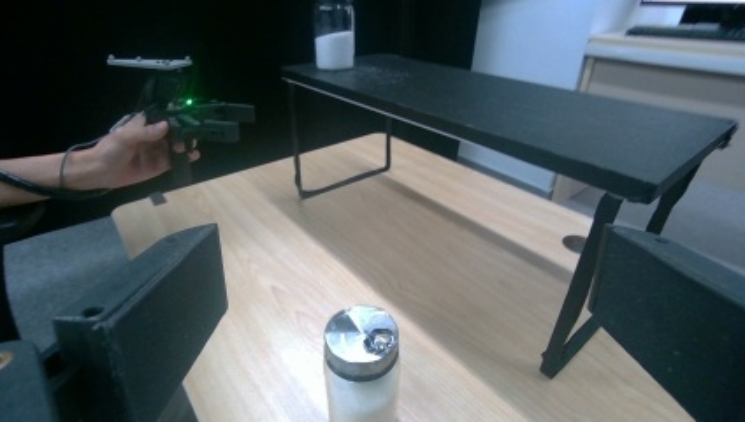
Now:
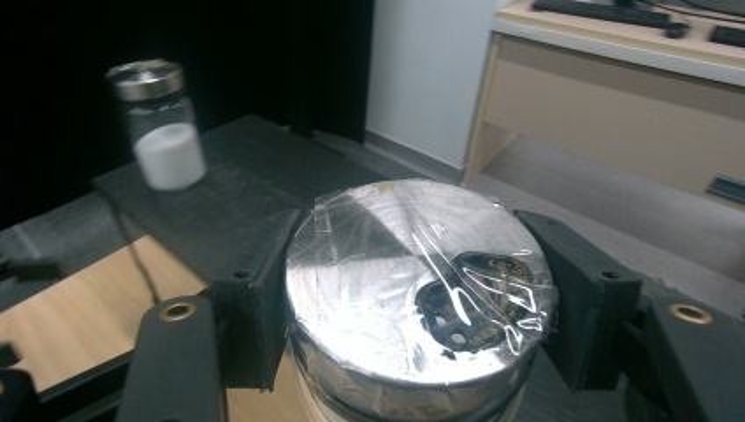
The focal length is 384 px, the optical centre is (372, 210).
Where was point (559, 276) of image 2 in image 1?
on the gripper
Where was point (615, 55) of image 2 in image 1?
[720, 68]
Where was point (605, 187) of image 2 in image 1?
[715, 223]
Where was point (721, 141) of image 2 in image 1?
out of view
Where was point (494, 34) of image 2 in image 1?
[587, 58]
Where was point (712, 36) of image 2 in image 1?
out of view
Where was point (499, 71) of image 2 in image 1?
[592, 91]
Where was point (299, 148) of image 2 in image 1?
[417, 64]
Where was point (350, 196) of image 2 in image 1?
moved
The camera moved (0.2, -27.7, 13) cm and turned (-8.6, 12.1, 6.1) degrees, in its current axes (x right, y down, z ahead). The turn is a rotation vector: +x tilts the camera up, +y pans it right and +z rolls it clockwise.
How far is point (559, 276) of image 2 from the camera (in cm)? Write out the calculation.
Same point in image 1: it moves with the camera, so can't triangulate
Estimated depth ≈ 8.0 cm
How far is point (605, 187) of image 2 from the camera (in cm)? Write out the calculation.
Same point in image 1: (715, 223)
Lens distortion: small
Corrected for the turn = (715, 223) rotated by (8.6, -12.1, -6.1) degrees = (591, 139)
Shift in y = 139 - 187 = -48 px
Pixels from centre = 139 - 210 = -71 px
Depth = (focal length * move down - pixels from centre * move ahead) / shift = (384 * (-27.7) - (-71) * 13) / (-48) = (-10636.8 - (-923)) / (-48) = -9713.8 / (-48) = 202.4 cm
